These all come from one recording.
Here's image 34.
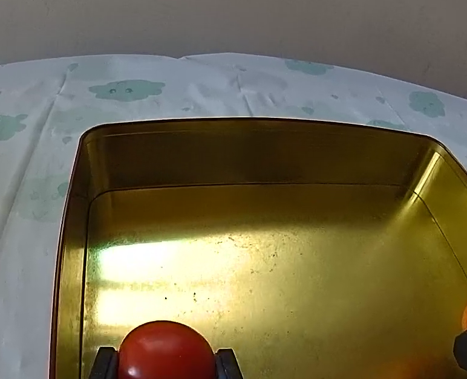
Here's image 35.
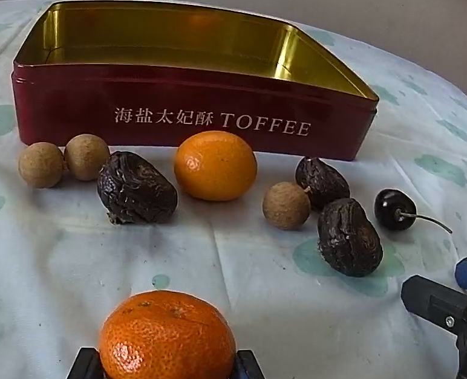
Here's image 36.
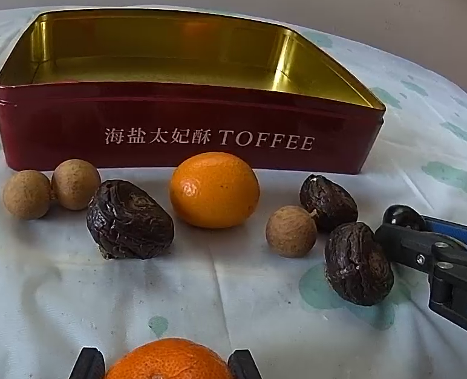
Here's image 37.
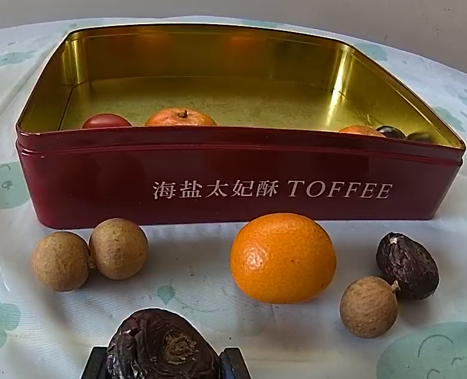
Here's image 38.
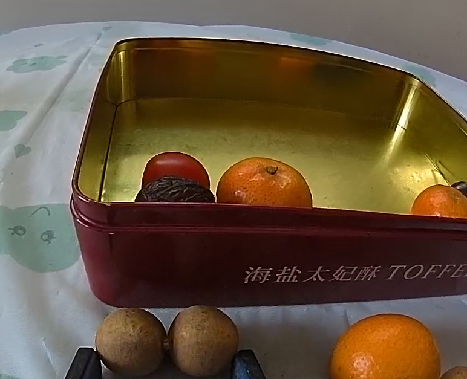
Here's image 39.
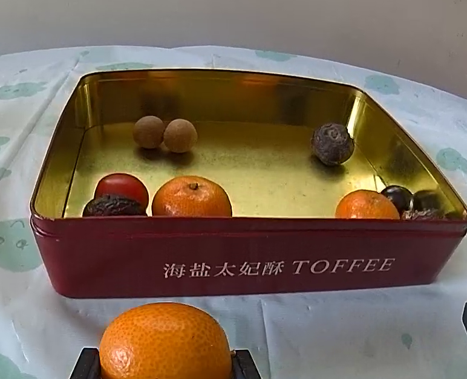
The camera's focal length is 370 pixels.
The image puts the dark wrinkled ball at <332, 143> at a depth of 28.6cm.
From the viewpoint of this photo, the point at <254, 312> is 17.6cm away.
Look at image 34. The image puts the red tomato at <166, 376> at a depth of 9.0cm.
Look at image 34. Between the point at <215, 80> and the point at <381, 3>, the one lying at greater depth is the point at <381, 3>.
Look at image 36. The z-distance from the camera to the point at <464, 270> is 12.1cm.
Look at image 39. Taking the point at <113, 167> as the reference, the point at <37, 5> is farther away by 27.3cm.
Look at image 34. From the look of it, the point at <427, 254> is 22.3cm from the camera.
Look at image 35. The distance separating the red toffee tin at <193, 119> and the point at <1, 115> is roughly 13.1cm.
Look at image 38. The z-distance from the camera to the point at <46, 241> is 15.3cm.
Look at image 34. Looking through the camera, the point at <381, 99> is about 38.9cm away.
